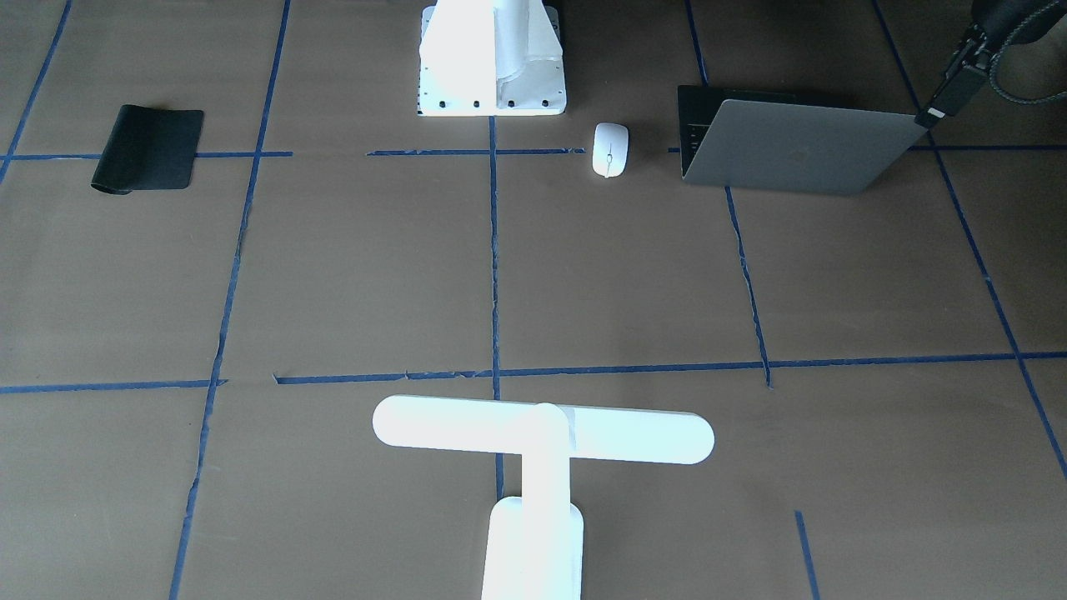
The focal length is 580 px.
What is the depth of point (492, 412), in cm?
46.9
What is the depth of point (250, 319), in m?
0.85
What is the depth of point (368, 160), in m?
0.98
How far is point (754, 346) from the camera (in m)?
0.88
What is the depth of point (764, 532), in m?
0.76
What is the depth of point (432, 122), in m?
1.02
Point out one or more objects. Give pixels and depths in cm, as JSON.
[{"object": "white computer mouse", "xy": [609, 158], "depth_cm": 97.3}, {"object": "black mouse pad", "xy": [176, 132], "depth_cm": 98.3}, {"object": "white desk lamp", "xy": [535, 540], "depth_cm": 42.5}]
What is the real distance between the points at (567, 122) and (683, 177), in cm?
22.8
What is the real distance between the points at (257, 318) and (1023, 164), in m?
1.34
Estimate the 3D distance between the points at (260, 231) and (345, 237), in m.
0.14
